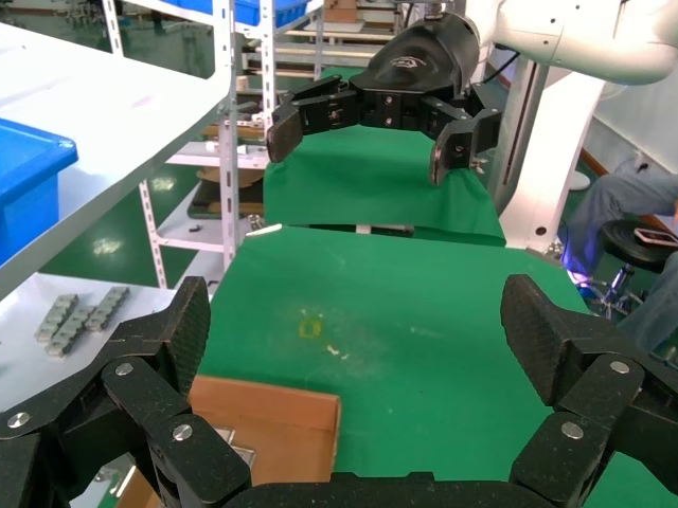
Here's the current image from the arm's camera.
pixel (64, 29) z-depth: 4885 millimetres.
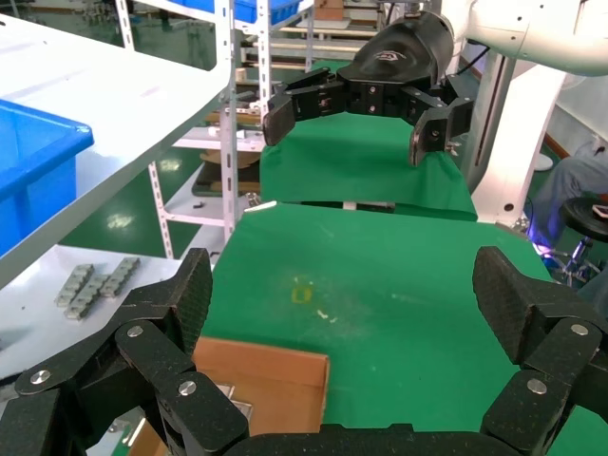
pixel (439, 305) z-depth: 662 millimetres.
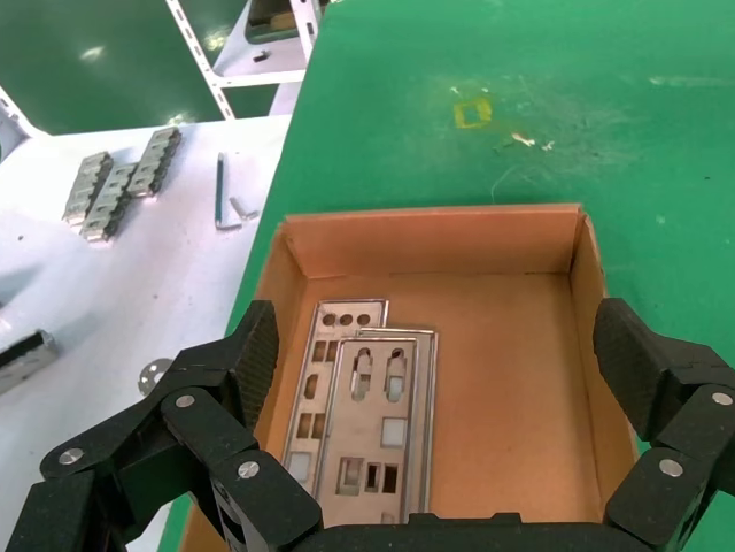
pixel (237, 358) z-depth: 126 millimetres.
